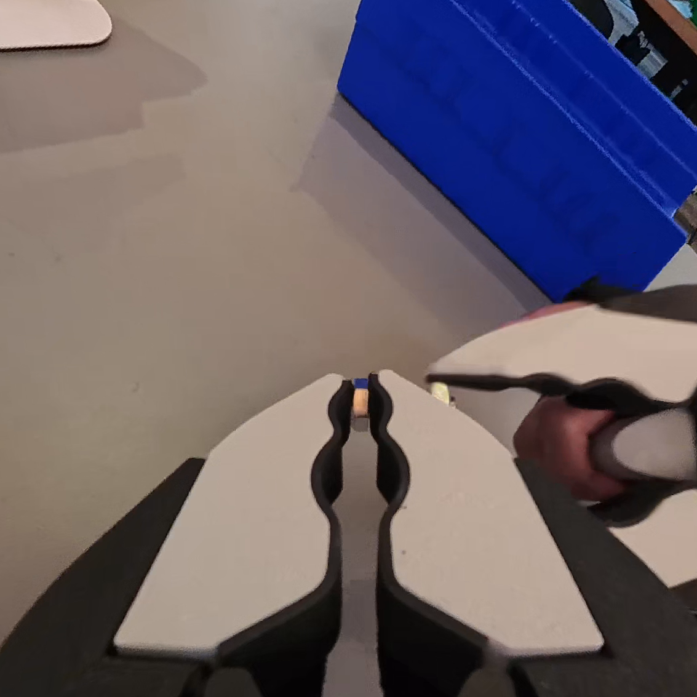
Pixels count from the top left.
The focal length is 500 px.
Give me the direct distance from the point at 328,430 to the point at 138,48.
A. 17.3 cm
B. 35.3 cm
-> B
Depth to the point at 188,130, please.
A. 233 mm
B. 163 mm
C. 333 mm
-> C
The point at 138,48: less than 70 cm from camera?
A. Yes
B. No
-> A
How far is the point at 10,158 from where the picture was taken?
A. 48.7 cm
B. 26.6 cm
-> B
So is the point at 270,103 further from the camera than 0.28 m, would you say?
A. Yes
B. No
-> A
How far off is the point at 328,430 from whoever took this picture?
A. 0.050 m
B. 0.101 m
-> B
